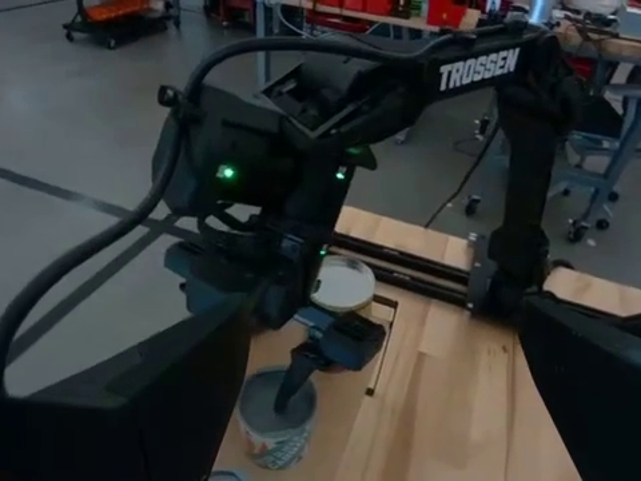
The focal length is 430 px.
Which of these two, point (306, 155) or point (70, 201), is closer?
point (306, 155)

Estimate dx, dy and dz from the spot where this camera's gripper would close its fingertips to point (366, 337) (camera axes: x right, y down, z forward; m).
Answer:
(0.013, 0.047, 0.189)

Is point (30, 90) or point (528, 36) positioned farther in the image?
point (30, 90)

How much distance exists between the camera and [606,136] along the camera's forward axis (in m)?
2.156

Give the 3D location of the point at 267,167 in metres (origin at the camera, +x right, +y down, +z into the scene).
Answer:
(-0.032, -0.045, 0.270)

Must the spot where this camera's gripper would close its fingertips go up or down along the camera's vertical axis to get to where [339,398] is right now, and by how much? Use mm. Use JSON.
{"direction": "down", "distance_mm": 132}

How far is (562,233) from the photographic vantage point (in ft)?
7.743

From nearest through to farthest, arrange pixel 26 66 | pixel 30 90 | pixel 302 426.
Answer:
1. pixel 302 426
2. pixel 30 90
3. pixel 26 66

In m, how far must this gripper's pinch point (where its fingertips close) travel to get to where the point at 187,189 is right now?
0.186

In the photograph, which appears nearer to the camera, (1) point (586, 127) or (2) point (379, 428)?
(2) point (379, 428)

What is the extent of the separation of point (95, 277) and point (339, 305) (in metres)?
1.832

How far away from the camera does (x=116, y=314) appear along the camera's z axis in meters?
1.766

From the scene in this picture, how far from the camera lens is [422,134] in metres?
3.246

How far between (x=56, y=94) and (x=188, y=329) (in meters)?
3.849

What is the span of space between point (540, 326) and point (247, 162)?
199 mm

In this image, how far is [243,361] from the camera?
99mm

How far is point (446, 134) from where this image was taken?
326.8 cm

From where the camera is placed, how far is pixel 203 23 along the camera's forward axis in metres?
4.898

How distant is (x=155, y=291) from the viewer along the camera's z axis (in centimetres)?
187.2

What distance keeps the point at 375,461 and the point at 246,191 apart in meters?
0.399

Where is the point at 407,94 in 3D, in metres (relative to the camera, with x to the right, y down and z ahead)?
(0.058, -0.096, 0.282)

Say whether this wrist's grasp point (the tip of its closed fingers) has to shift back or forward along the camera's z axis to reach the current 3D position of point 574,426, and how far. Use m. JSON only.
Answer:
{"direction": "back", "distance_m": 0.026}

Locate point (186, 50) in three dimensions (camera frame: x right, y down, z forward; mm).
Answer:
(-1266, -1809, 4224)

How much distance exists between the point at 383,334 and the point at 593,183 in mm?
2331

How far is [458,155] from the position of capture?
300.9 cm

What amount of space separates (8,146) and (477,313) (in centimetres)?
296.4

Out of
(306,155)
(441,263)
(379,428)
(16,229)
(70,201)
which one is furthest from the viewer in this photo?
(70,201)
